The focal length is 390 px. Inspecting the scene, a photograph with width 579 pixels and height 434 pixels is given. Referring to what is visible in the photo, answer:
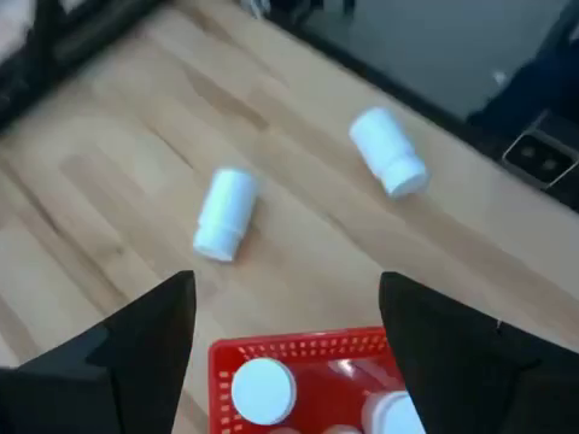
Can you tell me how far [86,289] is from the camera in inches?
12.80

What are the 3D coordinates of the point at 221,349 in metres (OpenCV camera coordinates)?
(-0.044, 0.086, 0.249)

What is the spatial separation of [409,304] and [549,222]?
30.4 cm

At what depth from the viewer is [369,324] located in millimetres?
310

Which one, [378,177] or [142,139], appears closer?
[378,177]

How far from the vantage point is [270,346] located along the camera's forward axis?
0.839 ft

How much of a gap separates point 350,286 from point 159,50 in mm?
327

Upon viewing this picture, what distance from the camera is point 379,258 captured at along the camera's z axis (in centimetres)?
32.9

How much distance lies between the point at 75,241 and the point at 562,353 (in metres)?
0.367

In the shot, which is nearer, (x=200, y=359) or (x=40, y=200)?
(x=200, y=359)

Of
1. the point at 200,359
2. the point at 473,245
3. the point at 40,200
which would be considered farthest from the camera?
the point at 40,200

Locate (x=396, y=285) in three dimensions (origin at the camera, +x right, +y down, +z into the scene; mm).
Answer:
(26, 17, 99)

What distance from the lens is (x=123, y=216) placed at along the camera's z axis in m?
0.351

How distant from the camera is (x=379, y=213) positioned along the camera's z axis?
0.343 meters

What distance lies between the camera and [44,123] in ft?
1.292

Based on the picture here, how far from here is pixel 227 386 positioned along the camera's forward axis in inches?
9.77

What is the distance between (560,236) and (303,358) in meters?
0.228
